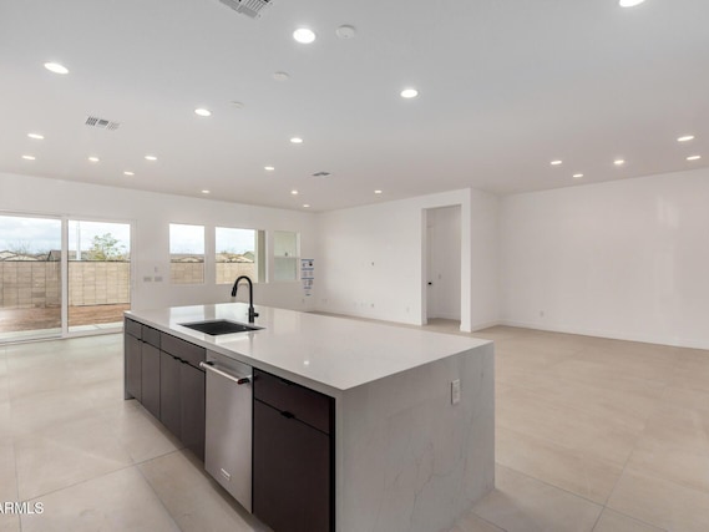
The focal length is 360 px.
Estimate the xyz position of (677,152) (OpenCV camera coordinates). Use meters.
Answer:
(4.22, -1.48, 4.78)

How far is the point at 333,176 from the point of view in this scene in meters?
6.05

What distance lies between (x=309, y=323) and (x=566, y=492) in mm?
1933

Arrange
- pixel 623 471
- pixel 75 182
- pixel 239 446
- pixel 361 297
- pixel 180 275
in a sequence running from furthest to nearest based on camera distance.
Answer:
pixel 361 297 → pixel 180 275 → pixel 75 182 → pixel 623 471 → pixel 239 446

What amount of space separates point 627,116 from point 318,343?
3778 mm

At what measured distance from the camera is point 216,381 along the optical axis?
81.1 inches

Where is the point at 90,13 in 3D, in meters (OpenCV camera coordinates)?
(-1.52, -1.45, 2.09)

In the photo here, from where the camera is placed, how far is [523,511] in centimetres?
193

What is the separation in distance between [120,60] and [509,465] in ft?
12.6

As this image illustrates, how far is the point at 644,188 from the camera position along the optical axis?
20.0ft

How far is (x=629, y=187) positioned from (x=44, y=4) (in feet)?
25.3

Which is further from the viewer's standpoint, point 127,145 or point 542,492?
point 127,145

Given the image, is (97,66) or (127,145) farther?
(127,145)

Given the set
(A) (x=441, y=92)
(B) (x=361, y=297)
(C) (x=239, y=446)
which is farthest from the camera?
(B) (x=361, y=297)

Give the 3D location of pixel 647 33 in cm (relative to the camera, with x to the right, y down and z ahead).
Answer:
(183, -146, 229)

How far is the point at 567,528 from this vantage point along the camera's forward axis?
5.94 ft

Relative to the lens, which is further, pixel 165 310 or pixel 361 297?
pixel 361 297

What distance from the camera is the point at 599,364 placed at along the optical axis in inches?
186

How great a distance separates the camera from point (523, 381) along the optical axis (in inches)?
159

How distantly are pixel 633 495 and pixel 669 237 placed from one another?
5437 mm

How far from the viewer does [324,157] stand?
499 centimetres

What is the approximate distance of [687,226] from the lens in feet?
18.7

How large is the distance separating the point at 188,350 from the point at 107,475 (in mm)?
889
